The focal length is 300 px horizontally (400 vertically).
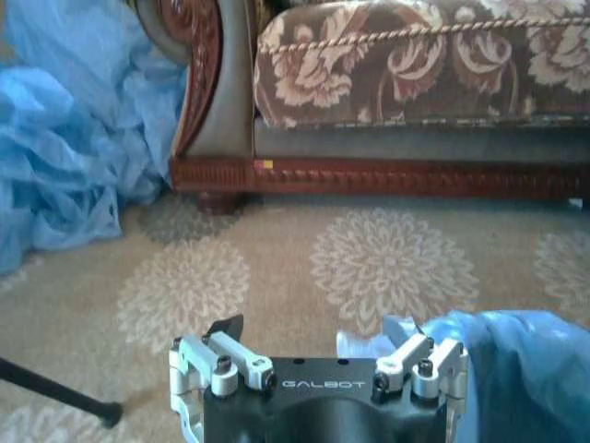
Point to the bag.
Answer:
(521, 370)

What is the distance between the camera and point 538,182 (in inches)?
34.93

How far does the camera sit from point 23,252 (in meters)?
0.831

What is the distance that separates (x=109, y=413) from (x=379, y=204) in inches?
34.18

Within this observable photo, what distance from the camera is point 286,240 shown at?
3.010 ft

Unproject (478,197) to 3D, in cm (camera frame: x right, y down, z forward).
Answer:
(54.8, -6.2, 91.2)

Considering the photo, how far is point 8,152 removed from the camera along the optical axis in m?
0.798

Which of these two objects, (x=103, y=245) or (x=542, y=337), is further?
(x=103, y=245)

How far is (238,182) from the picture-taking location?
92.8 cm

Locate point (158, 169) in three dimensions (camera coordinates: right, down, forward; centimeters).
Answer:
(-47.9, -14.2, 101.4)

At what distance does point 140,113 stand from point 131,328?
0.601m

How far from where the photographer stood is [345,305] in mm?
733

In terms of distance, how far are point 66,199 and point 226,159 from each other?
489 mm

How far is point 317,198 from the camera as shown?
3.554 feet

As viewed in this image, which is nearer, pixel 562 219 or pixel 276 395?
pixel 276 395

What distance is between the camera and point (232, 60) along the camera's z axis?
801mm

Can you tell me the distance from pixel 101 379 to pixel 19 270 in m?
0.448

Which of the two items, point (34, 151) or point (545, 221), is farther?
point (545, 221)
